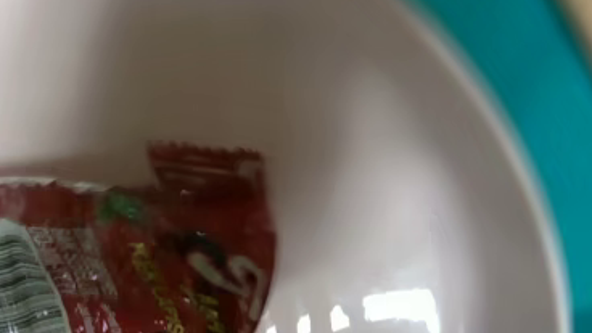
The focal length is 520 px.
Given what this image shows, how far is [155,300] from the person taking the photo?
100 mm

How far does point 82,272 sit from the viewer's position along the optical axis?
98 mm

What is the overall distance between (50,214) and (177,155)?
0.090ft

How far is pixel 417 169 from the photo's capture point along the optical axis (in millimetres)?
97

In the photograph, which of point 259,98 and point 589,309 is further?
point 589,309

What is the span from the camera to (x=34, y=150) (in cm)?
9.6

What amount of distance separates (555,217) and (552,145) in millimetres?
15

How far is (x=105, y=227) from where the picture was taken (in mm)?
96

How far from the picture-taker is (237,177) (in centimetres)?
9.9

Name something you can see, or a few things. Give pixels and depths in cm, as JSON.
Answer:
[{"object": "large white round plate", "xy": [393, 172], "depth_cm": 9.8}, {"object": "small red crinkled snack wrapper", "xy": [87, 283], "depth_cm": 9.8}]

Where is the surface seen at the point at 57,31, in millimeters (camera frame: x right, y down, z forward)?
(-42, -24, 89)

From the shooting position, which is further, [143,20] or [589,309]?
[589,309]

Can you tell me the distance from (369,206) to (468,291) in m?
0.025

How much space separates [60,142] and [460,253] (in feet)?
0.257

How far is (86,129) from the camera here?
0.313ft

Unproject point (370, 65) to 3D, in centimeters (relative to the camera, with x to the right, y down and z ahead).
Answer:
(1.2, -1.7, 9.2)

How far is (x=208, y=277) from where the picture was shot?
99 millimetres

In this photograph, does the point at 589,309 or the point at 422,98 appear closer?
the point at 422,98
